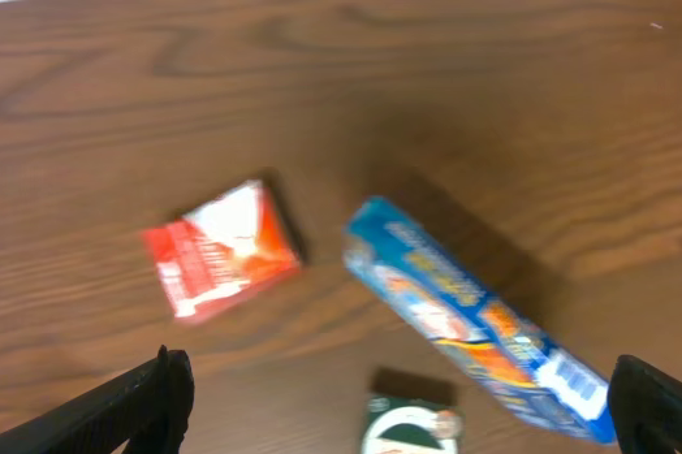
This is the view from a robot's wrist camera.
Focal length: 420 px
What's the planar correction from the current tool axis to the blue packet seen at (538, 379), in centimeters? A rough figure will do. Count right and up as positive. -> 7, -8
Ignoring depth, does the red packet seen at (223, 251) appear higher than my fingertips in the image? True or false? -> True
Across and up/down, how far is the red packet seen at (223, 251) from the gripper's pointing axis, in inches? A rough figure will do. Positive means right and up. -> -5, -2
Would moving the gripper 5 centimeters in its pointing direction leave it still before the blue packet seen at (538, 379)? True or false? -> True
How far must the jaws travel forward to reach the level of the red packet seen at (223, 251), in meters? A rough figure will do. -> 0.18
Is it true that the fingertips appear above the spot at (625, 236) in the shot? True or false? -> False
